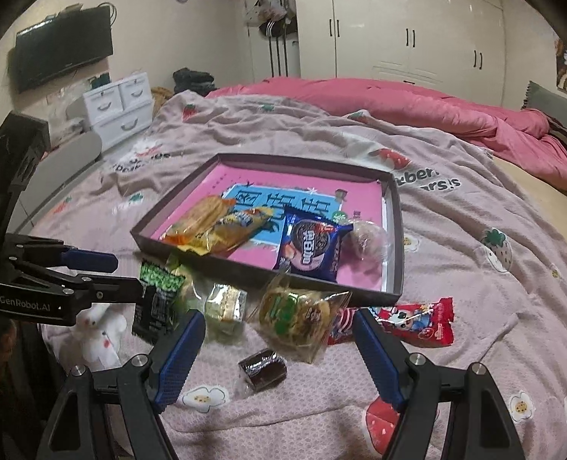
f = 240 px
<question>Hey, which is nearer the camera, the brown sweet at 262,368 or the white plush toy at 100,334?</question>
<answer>The brown sweet</answer>
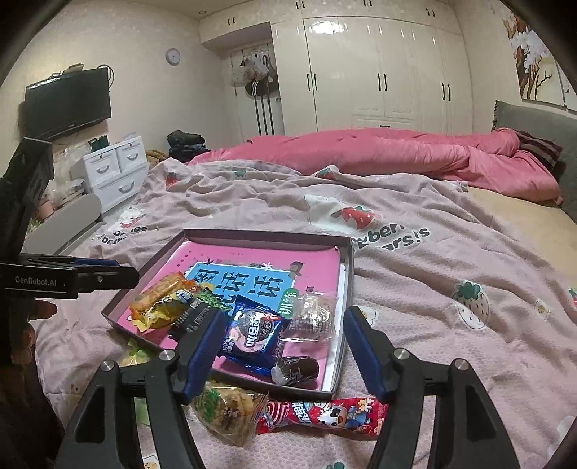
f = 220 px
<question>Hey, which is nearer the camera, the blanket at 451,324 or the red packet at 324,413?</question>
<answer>The red packet</answer>
